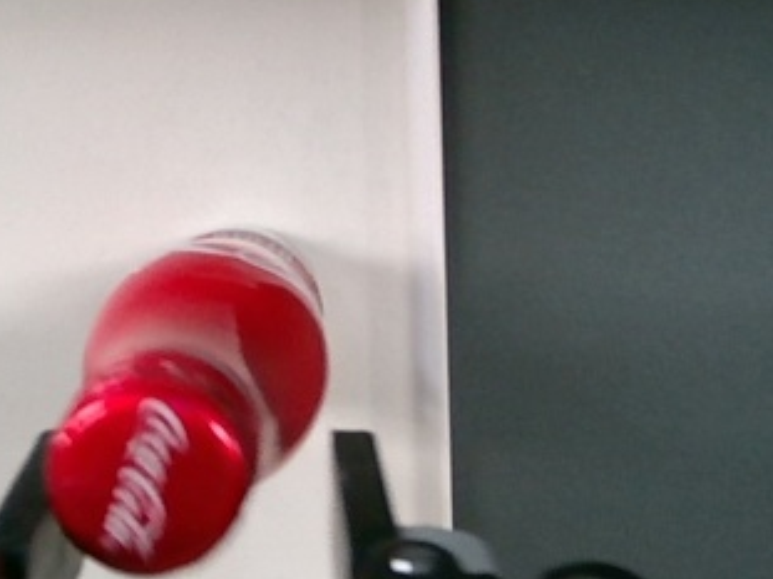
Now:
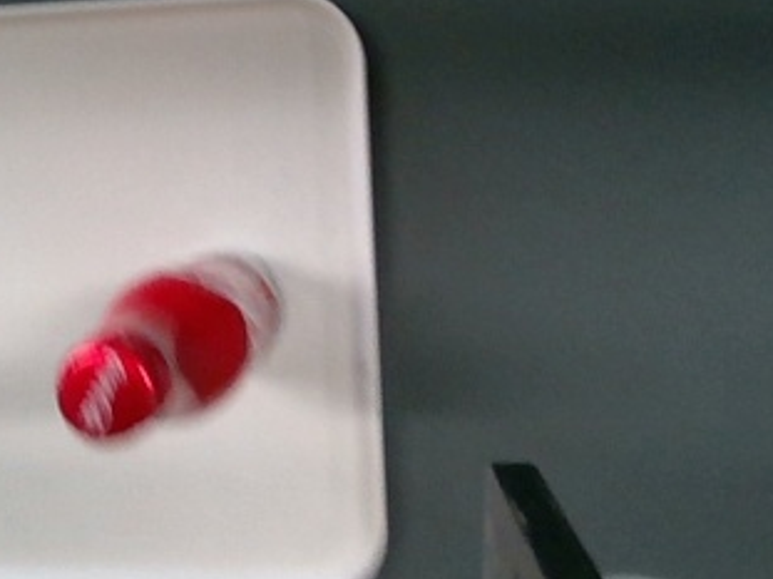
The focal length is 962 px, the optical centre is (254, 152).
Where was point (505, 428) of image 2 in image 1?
[617, 466]
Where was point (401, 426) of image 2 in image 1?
[475, 462]
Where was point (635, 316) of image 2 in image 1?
out of view
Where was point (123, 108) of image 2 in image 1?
[94, 20]
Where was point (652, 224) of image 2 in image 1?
out of view
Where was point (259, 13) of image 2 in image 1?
out of view
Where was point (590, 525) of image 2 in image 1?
out of view
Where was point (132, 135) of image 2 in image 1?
[108, 58]
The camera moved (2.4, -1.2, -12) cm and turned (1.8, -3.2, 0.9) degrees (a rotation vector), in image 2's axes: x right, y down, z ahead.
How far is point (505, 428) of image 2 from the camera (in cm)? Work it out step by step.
In image 1: (617, 466)
Lens distortion: small
Corrected for the turn = (617, 466) rotated by (-1.8, 3.2, -0.9) degrees = (690, 501)
Shift in x = 690 - 505 = 185 px
Pixels from centre = 690 - 254 = 436 px
Depth = (focal length * move right - pixels from centre * move ahead) / shift = (962 * 2.4 - 436 * (-12)) / 185 = (2308.8 - (-5232)) / 185 = 7540.8 / 185 = 40.8 cm
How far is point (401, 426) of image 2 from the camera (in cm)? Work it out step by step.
In image 1: (475, 462)
Lens distortion: small
Corrected for the turn = (475, 462) rotated by (-1.8, 3.2, -0.9) degrees = (540, 497)
Shift in x = 540 - 401 = 139 px
Pixels from centre = 540 - 254 = 286 px
Depth = (focal length * move right - pixels from centre * move ahead) / shift = (962 * 2.4 - 286 * (-12)) / 139 = (2308.8 - (-3432)) / 139 = 5740.8 / 139 = 41.3 cm
